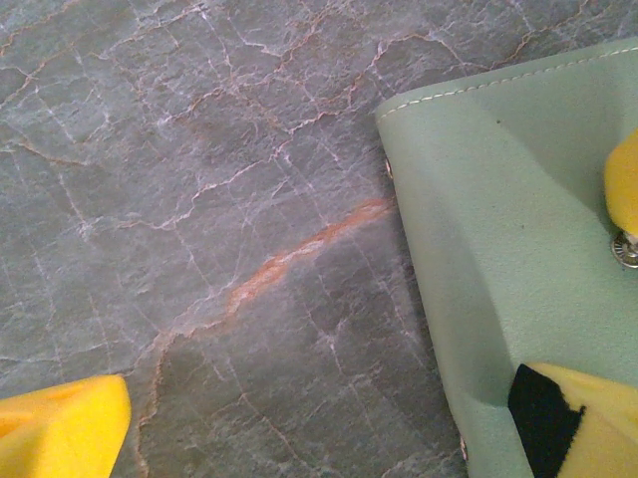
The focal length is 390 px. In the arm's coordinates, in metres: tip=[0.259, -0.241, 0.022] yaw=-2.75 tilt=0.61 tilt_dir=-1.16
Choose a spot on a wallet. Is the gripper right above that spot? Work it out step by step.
Wallet: pixel (496, 153)
Where the gripper would land: (320, 374)
Gap right in the picture ≈ 0.050 m
Gap up in the picture ≈ 0.060 m
Picture right, in the arm's axes = (cos(yaw), sin(yaw)) = (cos(-2.75), sin(-2.75)) = (-0.924, -0.382)
Picture up, in the arm's axes = (-sin(yaw), cos(yaw)) = (0.382, -0.924)
Move = gap right · picture right + gap up · picture up = 0.050 · (-0.924, -0.382) + 0.060 · (0.382, -0.924) = (-0.023, -0.075) m
Target = tip + move = (0.259, -0.241) + (-0.023, -0.075) = (0.236, -0.316) m
Length of the move = √((-0.023)² + (-0.075)²) = 0.078 m
Lined up (within 0.02 m)? 0.078 ≥ 0.02, so no
